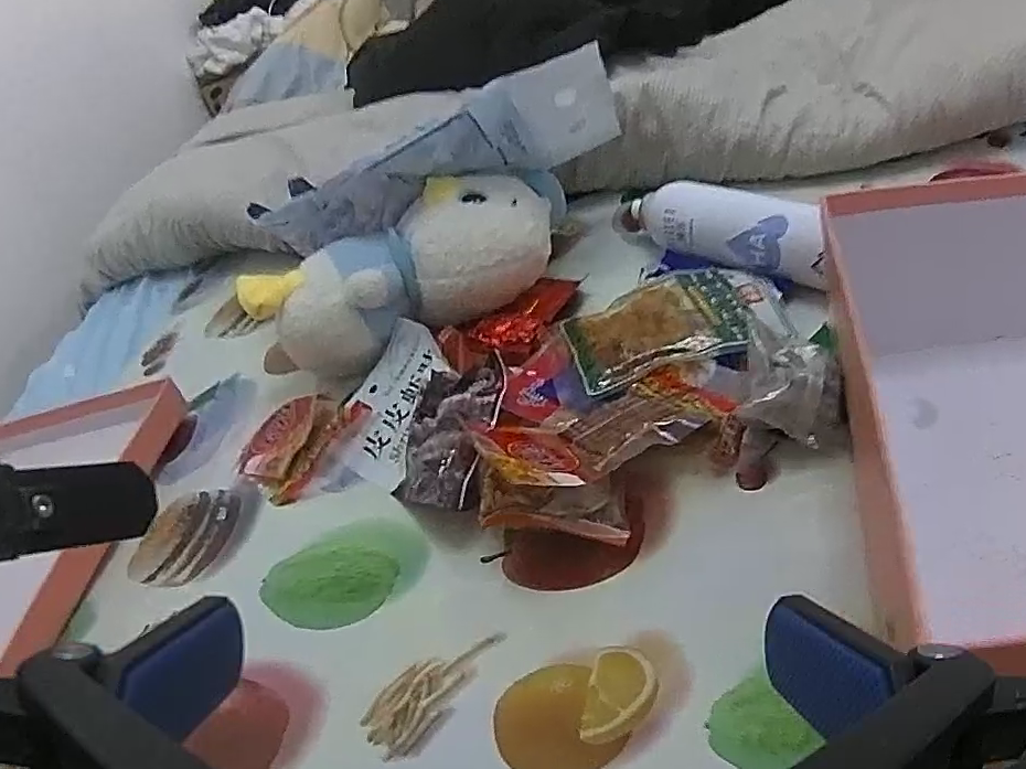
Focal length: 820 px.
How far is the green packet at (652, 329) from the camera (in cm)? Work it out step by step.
Real size: about 12.4 cm
Endpoints: (571, 356), (744, 299)
Size in pixels = sqrt((744 - 571)^2 + (356 - 299)^2) = 182 px
Distance = focal length * real size / size in pixels = 820 * 12.4 / 182 = 55.9 cm
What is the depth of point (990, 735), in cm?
7.7
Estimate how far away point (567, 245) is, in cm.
70.6
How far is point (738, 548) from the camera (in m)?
0.41
